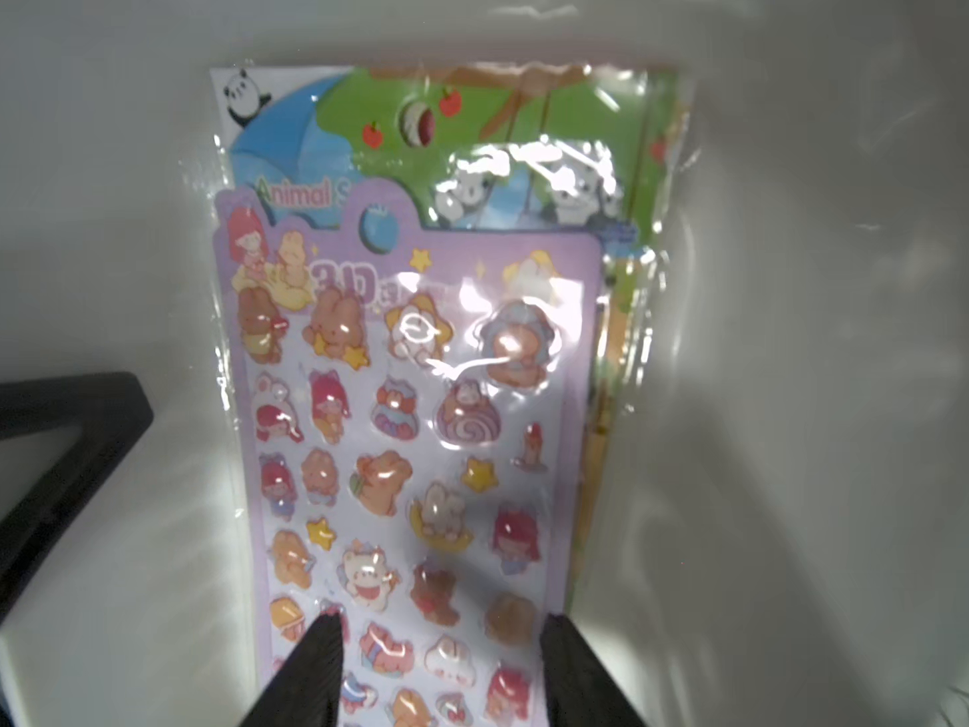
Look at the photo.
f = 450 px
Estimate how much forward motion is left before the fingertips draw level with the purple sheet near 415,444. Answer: Something like 2.5 centimeters.
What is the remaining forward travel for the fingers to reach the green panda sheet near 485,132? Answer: 3.3 centimeters forward.
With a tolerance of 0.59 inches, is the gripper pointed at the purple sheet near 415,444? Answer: nope
